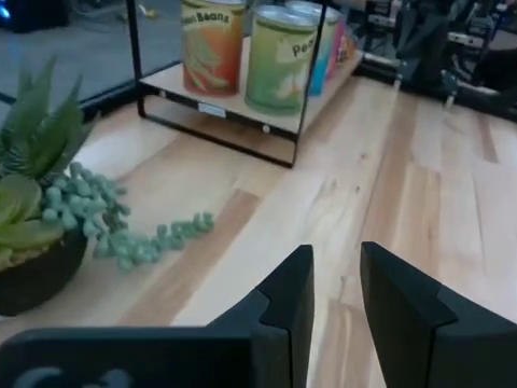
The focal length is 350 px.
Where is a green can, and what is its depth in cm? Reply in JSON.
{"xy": [284, 30], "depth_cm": 33.7}
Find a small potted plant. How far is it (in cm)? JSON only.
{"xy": [36, 205], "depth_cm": 19.2}
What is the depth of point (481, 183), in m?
0.457
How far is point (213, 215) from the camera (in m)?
0.317
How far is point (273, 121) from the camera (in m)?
0.380
